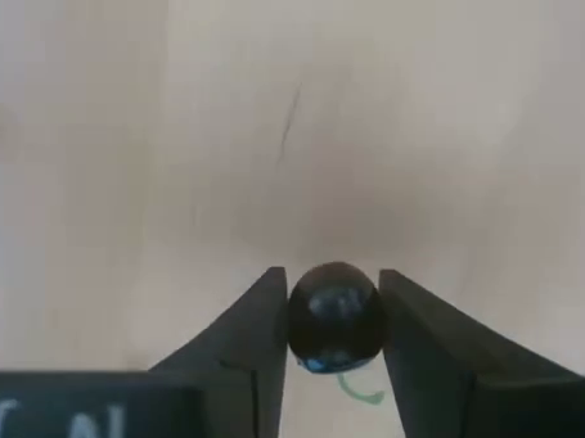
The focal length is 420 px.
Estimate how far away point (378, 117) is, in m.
0.109
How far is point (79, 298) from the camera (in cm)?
12.4
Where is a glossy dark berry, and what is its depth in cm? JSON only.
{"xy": [336, 307], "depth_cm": 8.9}
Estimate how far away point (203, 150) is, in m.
0.111
